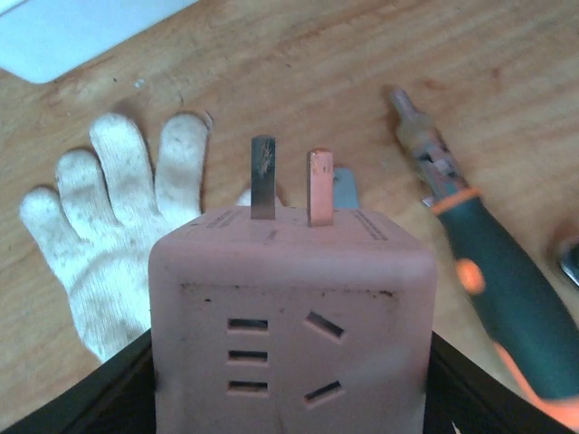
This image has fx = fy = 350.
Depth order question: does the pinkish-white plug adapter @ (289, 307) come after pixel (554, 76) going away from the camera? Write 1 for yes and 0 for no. 0
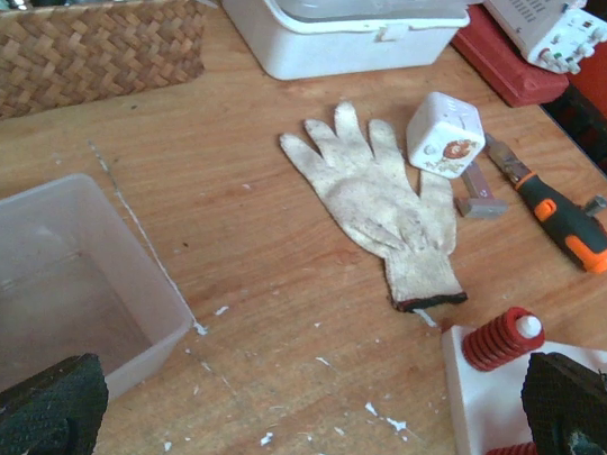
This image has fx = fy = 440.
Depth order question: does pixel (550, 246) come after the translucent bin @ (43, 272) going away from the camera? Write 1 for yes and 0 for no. 1
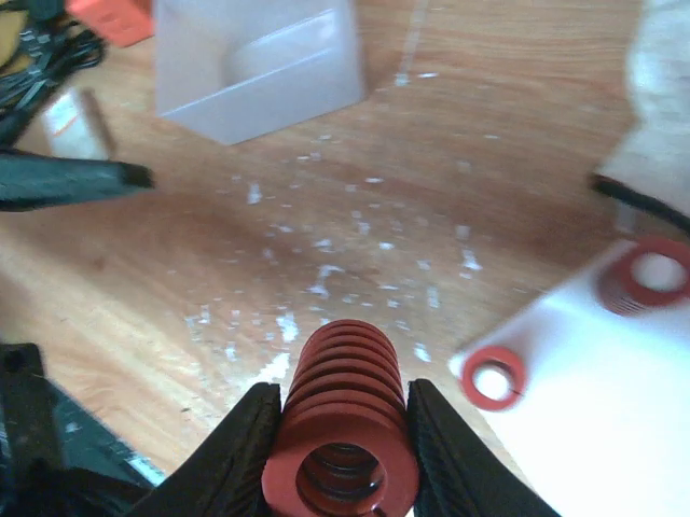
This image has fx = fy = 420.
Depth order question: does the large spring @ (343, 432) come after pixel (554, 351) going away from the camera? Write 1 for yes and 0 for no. 0
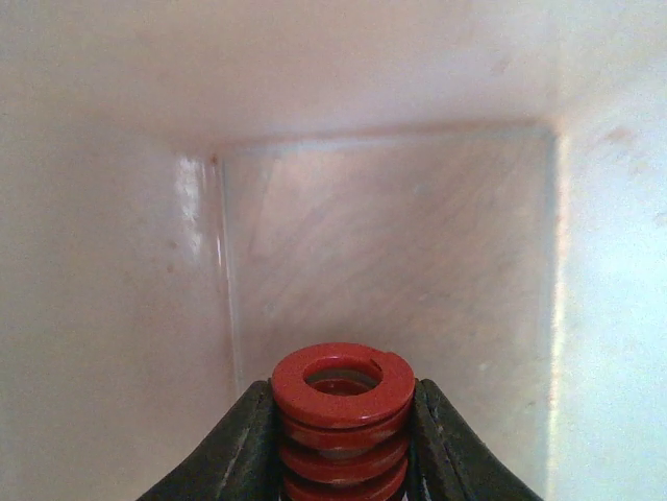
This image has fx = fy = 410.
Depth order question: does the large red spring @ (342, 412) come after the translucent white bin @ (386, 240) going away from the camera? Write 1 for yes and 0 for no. 0
